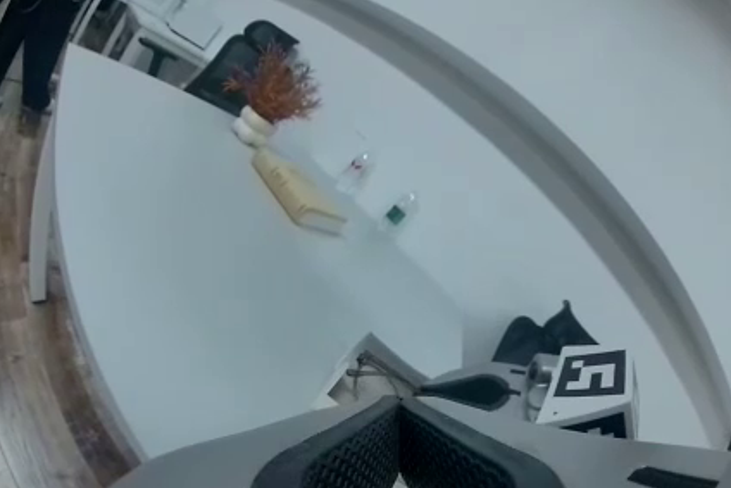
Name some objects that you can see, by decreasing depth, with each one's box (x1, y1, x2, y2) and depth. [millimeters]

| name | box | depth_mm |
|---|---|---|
| clear plastic bottle | [336, 152, 372, 195] | 1025 |
| clear plastic bottle | [379, 193, 419, 233] | 1015 |
| black office chair | [186, 34, 262, 116] | 993 |
| white vase | [231, 107, 276, 147] | 577 |
| red dried plant | [222, 43, 321, 124] | 536 |
| yellow book | [253, 148, 347, 235] | 469 |
| white cube with marker | [536, 347, 638, 440] | 144 |

